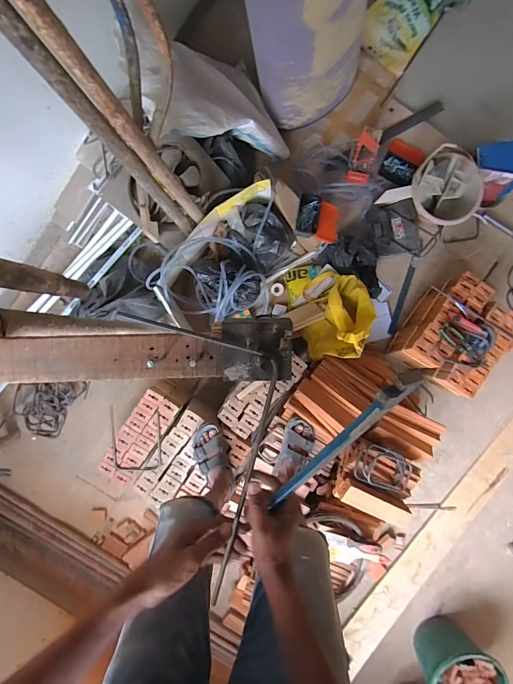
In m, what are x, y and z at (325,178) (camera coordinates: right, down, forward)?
(0.280, -0.667, 1.367)

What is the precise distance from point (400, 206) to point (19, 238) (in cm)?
139.6

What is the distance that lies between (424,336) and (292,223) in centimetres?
61.5

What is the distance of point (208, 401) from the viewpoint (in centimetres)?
139.5

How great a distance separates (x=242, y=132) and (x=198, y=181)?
0.248m

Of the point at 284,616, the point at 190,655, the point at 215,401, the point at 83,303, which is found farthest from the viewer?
the point at 215,401

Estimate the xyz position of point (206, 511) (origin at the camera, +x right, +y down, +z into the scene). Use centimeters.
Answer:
(-11.5, 39.1, 77.4)

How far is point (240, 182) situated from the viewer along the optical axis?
4.135 feet

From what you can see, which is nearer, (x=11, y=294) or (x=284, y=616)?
(x=284, y=616)

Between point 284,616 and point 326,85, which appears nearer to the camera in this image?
point 284,616

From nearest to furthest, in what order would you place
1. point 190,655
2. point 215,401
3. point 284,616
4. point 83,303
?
point 284,616 → point 190,655 → point 83,303 → point 215,401

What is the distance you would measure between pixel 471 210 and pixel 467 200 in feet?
0.129

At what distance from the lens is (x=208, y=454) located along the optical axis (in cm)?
113.0

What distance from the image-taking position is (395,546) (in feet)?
4.663

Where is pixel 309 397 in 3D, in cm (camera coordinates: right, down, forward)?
(17.5, 18.3, 111.0)

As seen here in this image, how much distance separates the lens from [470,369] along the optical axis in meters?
1.172

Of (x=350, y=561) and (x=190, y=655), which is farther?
(x=350, y=561)

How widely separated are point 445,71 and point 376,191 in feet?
2.728

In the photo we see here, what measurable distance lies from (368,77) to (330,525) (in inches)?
65.87

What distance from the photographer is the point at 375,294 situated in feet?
4.139

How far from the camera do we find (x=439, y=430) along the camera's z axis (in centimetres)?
118.4

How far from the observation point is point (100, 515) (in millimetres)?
1406

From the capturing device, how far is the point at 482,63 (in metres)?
1.469
